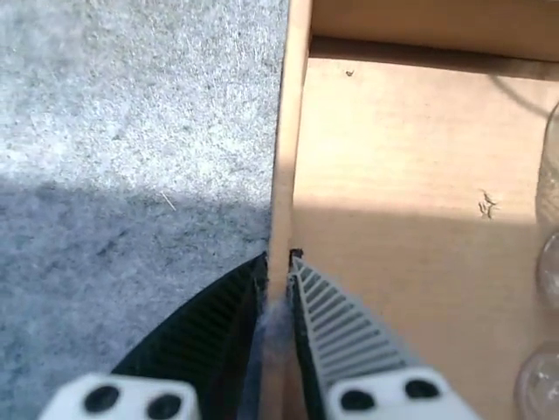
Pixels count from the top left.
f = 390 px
Can you estimate how far pixel 8,199 is from pixel 199,197?
[A] 1.6 centimeters
[B] 0.8 centimeters
[C] 6.5 centimeters
[D] 3.2 centimeters
[C] 6.5 centimeters

What is the Euclidean distance between pixel 210,201 and pixel 236,116?
[A] 3.1 centimeters
[B] 1.8 centimeters
[A] 3.1 centimeters

From the camera's point of view, is pixel 199,197 more than 7 centimeters away?
[A] Yes
[B] No
[A] Yes

Can you tell how far pixel 210,201 is from the camera?
[A] 13.8 centimeters
[B] 6.4 centimeters
[C] 3.0 centimeters
[A] 13.8 centimeters

How far is pixel 236,116 from where the picture was taken?
[A] 9.1 centimeters
[B] 13.7 centimeters
[B] 13.7 centimeters

Need depth of pixel 127,269 from the camera.
[A] 9.1 centimeters
[B] 21.1 centimeters
[C] 13.9 centimeters
[C] 13.9 centimeters

What's the camera depth reading for pixel 116,233?
[A] 9.7 centimeters
[B] 27.8 centimeters
[C] 13.8 centimeters
[D] 19.6 centimeters
[C] 13.8 centimeters

